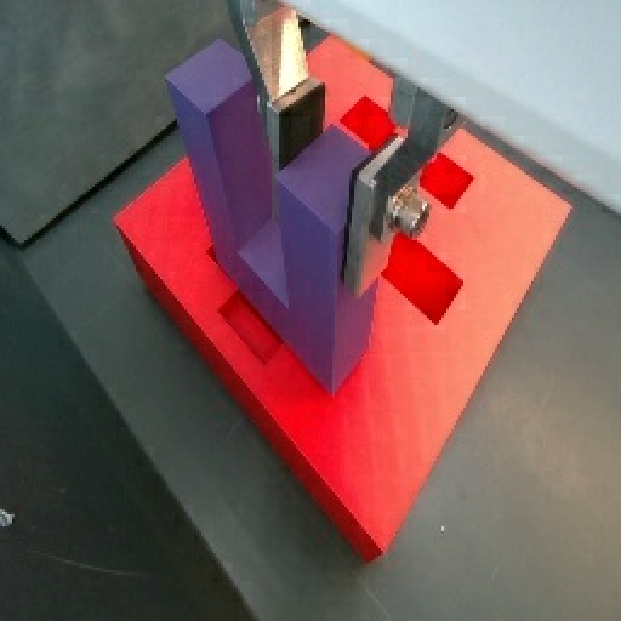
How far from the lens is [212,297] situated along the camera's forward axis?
0.234 m

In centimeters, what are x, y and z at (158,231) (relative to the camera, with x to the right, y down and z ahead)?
(-9.7, -4.1, 25.4)

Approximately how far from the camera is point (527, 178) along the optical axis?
0.914 feet

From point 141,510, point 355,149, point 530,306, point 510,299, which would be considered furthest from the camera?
point 530,306

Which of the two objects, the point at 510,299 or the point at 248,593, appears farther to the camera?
the point at 510,299

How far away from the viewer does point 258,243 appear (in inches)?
8.19

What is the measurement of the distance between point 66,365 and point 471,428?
27.2cm

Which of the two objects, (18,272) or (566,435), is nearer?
(566,435)

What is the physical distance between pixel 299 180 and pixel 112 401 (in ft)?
0.657

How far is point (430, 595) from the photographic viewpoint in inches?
8.58

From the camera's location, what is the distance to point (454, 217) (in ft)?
0.863

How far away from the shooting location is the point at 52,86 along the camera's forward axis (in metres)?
0.311

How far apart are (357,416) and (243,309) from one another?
9.5cm

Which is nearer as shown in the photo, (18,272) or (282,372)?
(282,372)

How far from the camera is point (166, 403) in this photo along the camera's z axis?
10.29 inches

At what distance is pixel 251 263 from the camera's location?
7.95 inches

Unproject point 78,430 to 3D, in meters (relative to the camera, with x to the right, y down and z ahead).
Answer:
(-0.122, 0.048, 0.205)

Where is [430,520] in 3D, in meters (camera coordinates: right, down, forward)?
(0.079, 0.097, 0.235)

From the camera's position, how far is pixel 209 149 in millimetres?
165

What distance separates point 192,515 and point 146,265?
12.4cm

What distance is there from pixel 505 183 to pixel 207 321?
22.5 cm

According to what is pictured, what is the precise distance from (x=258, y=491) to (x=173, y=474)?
5.6 cm

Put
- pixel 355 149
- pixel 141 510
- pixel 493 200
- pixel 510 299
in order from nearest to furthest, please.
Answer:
pixel 355 149, pixel 141 510, pixel 510 299, pixel 493 200
